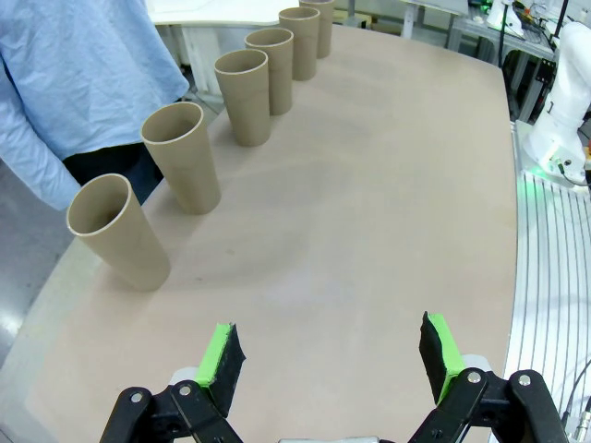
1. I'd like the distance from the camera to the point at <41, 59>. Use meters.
about 0.39 m
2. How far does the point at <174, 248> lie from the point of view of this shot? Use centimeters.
about 48 cm
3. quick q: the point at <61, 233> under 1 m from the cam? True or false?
false
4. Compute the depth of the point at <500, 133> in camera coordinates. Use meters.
about 0.61 m
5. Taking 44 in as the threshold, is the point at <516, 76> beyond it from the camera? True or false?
true
